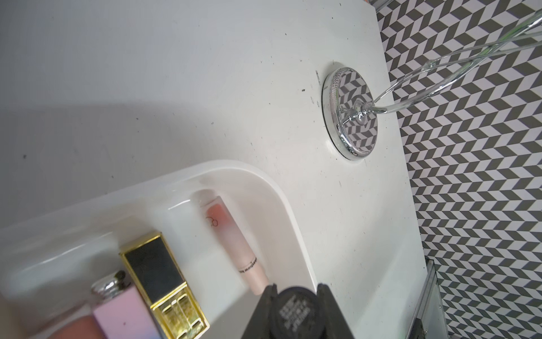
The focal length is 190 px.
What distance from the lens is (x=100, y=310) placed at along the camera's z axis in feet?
0.352

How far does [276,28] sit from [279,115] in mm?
113

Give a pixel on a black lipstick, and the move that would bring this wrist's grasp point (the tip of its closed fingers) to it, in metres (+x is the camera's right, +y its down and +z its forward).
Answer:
(295, 313), offset (0.003, -0.004, -0.024)

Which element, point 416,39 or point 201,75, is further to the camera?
point 416,39

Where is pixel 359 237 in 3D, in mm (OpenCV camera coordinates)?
(129, 92, 341)

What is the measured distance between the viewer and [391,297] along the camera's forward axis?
0.407m

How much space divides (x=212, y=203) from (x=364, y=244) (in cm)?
29.2

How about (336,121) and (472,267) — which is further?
(472,267)

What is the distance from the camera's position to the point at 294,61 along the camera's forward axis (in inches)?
10.64

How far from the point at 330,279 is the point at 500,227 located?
21.05 inches

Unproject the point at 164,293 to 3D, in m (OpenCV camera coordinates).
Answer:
(-0.084, 0.071, 0.128)

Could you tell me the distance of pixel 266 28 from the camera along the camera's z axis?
0.241 meters

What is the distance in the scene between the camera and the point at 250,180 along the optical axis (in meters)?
0.139

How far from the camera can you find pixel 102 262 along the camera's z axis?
126 millimetres

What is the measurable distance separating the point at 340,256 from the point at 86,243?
0.285 meters

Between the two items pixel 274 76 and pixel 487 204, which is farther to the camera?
pixel 487 204

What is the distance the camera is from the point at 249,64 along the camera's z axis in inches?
8.65

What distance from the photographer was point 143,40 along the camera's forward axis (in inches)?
6.04
